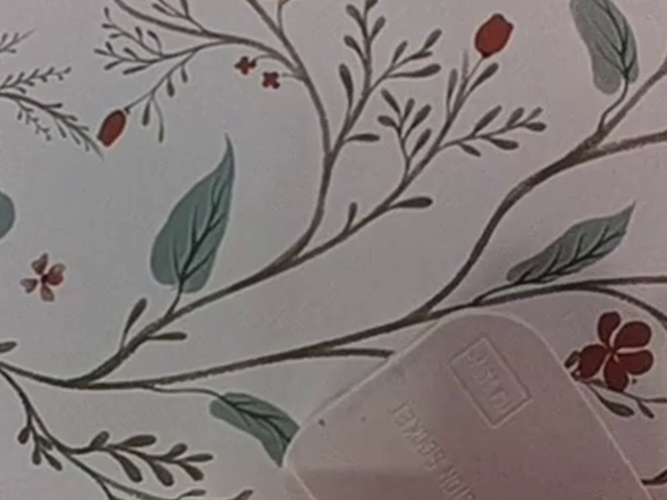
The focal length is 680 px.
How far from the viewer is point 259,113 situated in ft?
0.456

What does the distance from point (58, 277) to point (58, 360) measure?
19 mm

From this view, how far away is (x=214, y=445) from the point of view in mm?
136

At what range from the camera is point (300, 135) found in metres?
0.138

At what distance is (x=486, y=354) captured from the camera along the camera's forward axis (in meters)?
0.116

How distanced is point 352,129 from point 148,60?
0.049 meters

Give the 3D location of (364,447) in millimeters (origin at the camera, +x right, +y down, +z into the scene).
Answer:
(6, 35, 118)

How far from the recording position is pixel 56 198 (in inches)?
5.68

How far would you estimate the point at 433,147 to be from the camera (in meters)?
0.134

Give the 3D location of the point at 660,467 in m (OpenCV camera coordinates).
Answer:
(0.069, 0.043, 0.124)

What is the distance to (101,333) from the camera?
141 millimetres

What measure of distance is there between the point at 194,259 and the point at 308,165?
0.102 ft

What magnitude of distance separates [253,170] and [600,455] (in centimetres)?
8.8

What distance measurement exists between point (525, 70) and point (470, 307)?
0.050 m

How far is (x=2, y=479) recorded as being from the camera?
0.143 m

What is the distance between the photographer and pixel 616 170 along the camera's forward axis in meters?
0.129

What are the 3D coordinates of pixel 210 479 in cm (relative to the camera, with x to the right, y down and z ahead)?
(-2.6, 4.9, 13.6)

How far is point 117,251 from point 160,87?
37 mm
